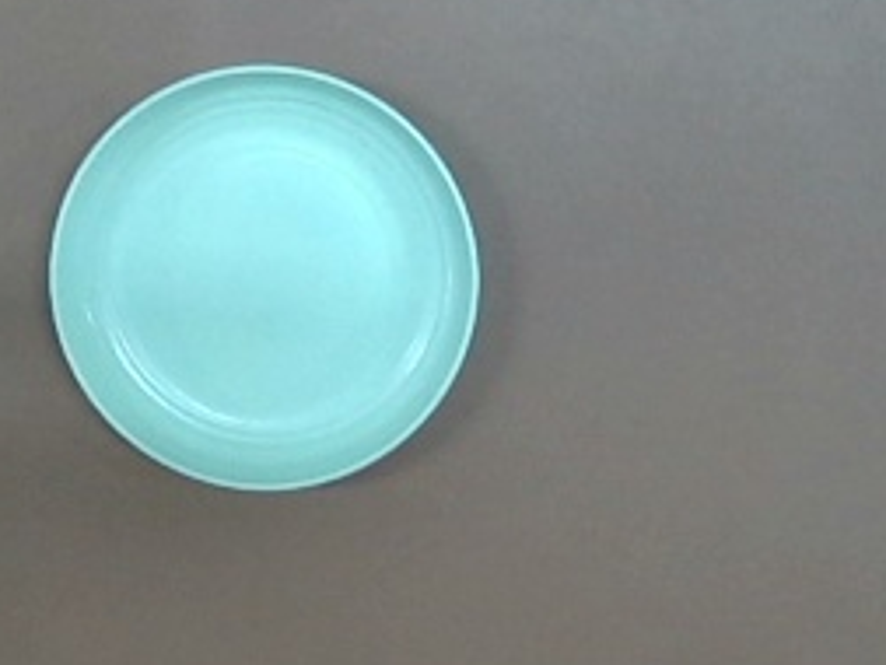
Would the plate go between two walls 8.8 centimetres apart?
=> no
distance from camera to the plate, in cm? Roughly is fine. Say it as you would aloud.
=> sixty-four centimetres
